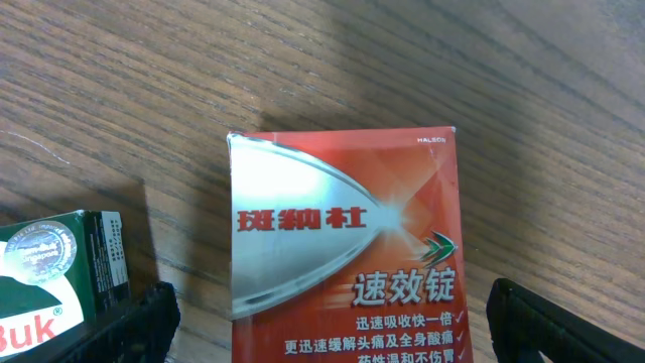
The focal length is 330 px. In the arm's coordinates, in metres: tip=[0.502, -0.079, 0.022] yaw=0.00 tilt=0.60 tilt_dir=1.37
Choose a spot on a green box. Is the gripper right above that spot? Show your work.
Green box: pixel (50, 267)
Going straight down, the gripper lands at: (321, 297)
Error right in the picture ≈ -0.076 m
Error up in the picture ≈ 0.008 m
Picture right, in the arm's axes = (cos(yaw), sin(yaw)) = (cos(0.00), sin(0.00)) = (1.000, 0.000)
Picture up, in the arm's axes = (-sin(yaw), cos(yaw)) = (0.000, 1.000)
Move = error right * picture right + error up * picture up = -0.076 * (1.000, 0.000) + 0.008 * (0.000, 1.000) = (-0.076, 0.008) m
Goal = tip + move = (0.502, -0.079) + (-0.076, 0.008) = (0.426, -0.071) m
Length of the move = sqrt((-0.076)^2 + 0.008^2) = 0.076 m
Lined up (within 0.02 m)? 0.076 >= 0.02, so no
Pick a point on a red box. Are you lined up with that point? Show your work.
Red box: pixel (343, 222)
Going straight down, the gripper lands at: (321, 297)
Error right in the picture ≈ 0.006 m
Error up in the picture ≈ 0.022 m
Picture right, in the arm's axes = (cos(yaw), sin(yaw)) = (cos(0.00), sin(0.00)) = (1.000, 0.000)
Picture up, in the arm's axes = (-sin(yaw), cos(yaw)) = (0.000, 1.000)
Move = error right * picture right + error up * picture up = 0.006 * (1.000, 0.000) + 0.022 * (0.000, 1.000) = (0.006, 0.022) m
Goal = tip + move = (0.502, -0.079) + (0.006, 0.022) = (0.508, -0.057) m
Length of the move = sqrt(0.006^2 + 0.022^2) = 0.023 m
Lined up (within 0.02 m)? 0.023 >= 0.02, so no
